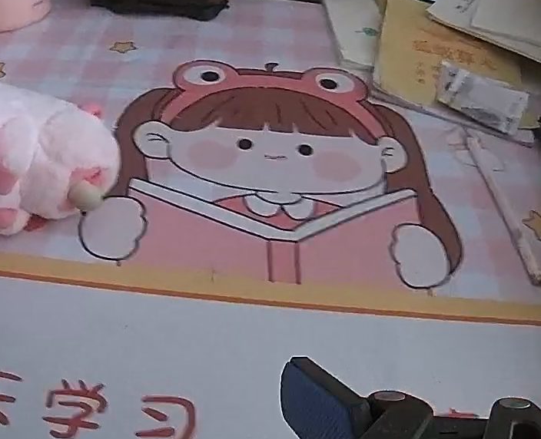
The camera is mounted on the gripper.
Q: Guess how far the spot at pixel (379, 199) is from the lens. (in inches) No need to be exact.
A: approx. 13 inches
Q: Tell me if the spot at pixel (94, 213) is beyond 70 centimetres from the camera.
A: no
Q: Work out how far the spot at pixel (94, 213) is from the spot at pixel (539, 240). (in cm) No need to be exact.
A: approx. 25 centimetres
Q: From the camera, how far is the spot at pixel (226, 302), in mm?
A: approx. 258 millimetres
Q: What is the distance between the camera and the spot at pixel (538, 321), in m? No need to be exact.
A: approx. 0.27 metres
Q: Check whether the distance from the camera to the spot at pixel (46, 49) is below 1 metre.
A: yes
